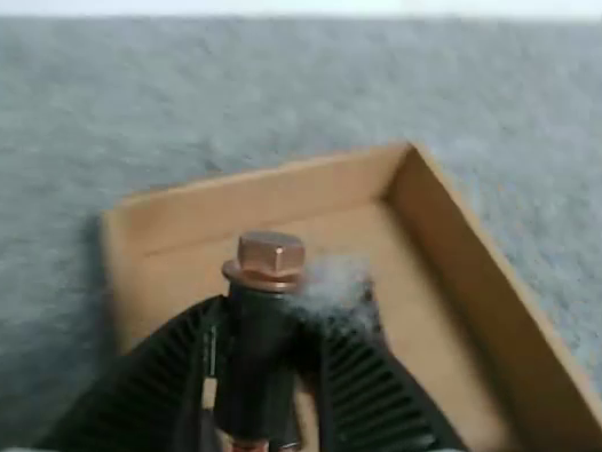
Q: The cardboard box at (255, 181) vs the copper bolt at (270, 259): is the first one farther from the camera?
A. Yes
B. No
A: A.
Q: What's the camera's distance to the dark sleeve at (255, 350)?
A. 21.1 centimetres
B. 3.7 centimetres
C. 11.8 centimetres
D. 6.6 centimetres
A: C.
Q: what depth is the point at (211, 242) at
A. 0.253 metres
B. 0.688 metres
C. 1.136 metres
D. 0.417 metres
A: A.
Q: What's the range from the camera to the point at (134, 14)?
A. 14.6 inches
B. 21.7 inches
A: A.
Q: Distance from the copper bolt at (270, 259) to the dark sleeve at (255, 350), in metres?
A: 0.021 metres
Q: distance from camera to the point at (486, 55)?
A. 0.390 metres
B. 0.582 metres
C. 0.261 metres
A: A.
